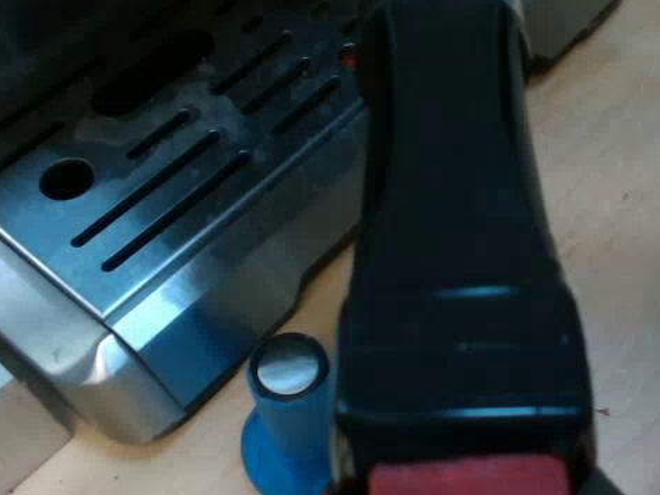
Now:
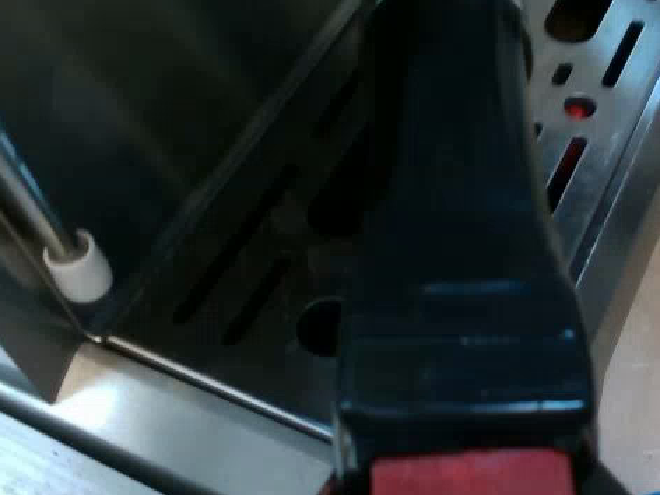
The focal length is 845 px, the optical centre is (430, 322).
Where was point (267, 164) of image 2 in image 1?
[83, 51]
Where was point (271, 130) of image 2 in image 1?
[99, 26]
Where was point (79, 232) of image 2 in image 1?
out of view
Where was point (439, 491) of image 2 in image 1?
moved
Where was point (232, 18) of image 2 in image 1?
out of view
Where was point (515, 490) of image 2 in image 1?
moved
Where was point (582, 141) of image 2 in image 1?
[338, 81]
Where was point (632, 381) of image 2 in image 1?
hidden
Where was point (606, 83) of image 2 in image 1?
hidden
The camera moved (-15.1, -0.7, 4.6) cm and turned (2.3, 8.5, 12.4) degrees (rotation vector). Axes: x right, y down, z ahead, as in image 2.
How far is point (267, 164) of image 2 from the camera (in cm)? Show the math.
In image 1: (83, 51)
Lens distortion: small
Without the rotation = (83, 51) rotated by (-2.3, -8.5, -12.4) degrees = (-121, 168)
Shift in x = -121 − 267 = -388 px
Pixels from centre = -121 − 430 = -551 px
Depth = (focal length × move right − pixels from centre × move ahead) / shift = (845 × (-15.1) − (-551) × 4.6) / (-388) = (-12759.5 − (-2534.6)) / (-388) = -10224.9 / (-388) = 26.4 cm
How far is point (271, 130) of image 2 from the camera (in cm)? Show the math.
In image 1: (99, 26)
Lens distortion: small
Without the rotation = (99, 26) rotated by (-2.3, -8.5, -12.4) degrees = (-108, 138)
Shift in x = -108 − 271 = -379 px
Pixels from centre = -108 − 430 = -538 px
Depth = (focal length × move right − pixels from centre × move ahead) / shift = (845 × (-15.1) − (-538) × 4.6) / (-379) = (-12759.5 − (-2474.8)) / (-379) = -10284.7 / (-379) = 27.1 cm
